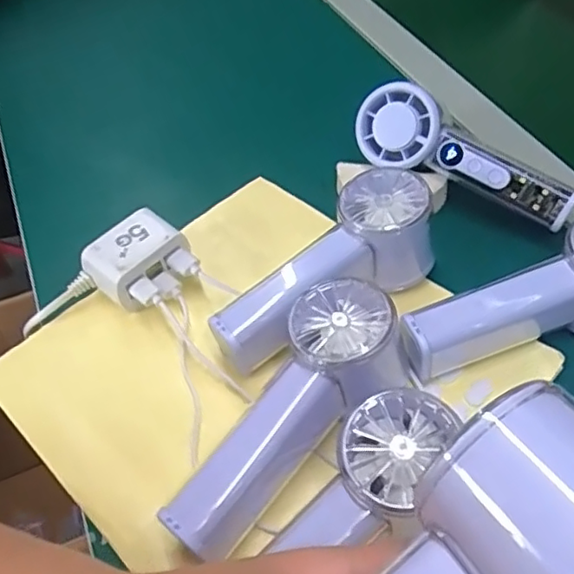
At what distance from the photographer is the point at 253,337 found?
0.339 meters

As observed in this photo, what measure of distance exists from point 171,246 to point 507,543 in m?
0.282

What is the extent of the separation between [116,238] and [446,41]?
1.521 m

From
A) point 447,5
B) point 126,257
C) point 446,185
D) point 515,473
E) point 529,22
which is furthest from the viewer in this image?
point 529,22

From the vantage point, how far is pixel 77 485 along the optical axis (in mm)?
321

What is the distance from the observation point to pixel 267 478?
285mm

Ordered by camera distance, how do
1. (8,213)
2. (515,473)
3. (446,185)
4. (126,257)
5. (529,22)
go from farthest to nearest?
(529,22), (8,213), (446,185), (126,257), (515,473)

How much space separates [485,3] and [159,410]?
4.994 feet

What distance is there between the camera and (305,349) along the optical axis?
1.000ft

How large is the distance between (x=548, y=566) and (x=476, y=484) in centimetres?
2.4

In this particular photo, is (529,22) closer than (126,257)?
No

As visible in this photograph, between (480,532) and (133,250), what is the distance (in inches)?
10.98

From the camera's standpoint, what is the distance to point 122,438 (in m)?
0.335

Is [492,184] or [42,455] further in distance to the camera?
[492,184]

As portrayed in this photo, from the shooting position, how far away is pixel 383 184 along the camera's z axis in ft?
1.215

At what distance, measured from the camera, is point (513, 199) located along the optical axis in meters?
0.400

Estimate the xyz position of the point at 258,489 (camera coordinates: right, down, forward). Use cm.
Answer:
(-1.3, 9.4, 28.2)

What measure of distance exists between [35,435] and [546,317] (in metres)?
0.291

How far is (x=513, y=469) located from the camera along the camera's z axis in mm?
150

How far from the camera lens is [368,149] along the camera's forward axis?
1.389 feet

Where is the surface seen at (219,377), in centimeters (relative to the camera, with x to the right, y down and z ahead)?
(-4.0, 5.3, 35.7)

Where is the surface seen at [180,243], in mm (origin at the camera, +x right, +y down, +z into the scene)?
(-68, -28, 389)

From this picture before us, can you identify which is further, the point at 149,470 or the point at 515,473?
the point at 149,470
